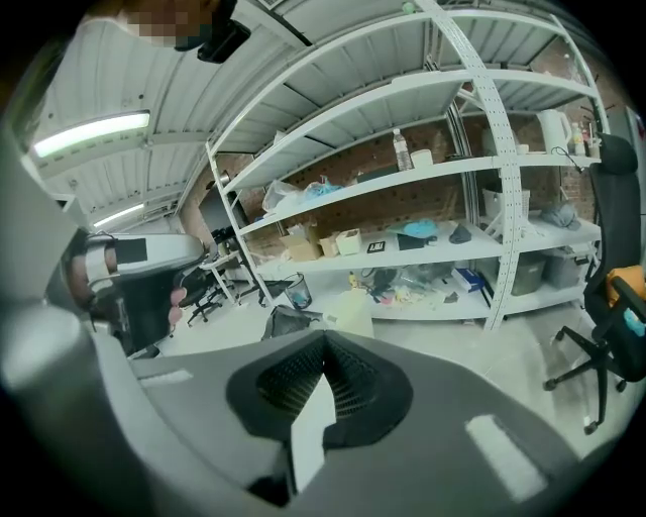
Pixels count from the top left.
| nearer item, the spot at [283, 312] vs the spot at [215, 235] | the spot at [283, 312] |
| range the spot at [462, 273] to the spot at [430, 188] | 69 cm |
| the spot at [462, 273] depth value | 87 cm |
